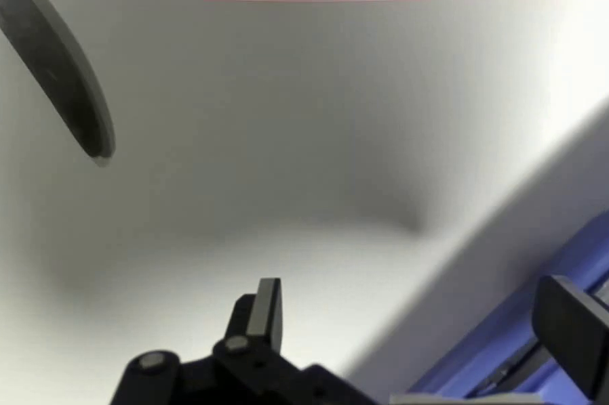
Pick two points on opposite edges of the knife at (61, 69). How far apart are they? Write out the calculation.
Real size ≈ 2.5 cm
Edge pixels: (40, 85), (85, 54)
Apparent size = √((85 - 40)² + (85 - 54)²) = 55 px
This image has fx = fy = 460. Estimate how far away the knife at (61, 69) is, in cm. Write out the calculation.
Distance = focal length · real size / apparent size = 460 · 2.5 / 55 = 20.9 cm
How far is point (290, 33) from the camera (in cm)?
19.2
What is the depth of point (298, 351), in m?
0.25
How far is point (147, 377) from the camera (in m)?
0.10
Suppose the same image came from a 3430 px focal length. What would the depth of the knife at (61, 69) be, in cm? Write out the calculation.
Distance = focal length · real size / apparent size = 3430 · 2.5 / 55 = 155.9 cm
